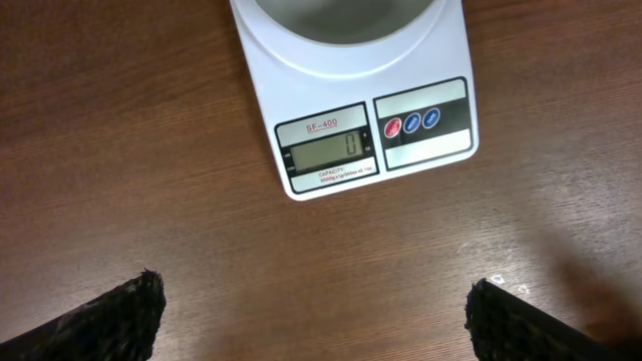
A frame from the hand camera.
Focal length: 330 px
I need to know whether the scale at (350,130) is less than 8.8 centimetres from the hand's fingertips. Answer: No.
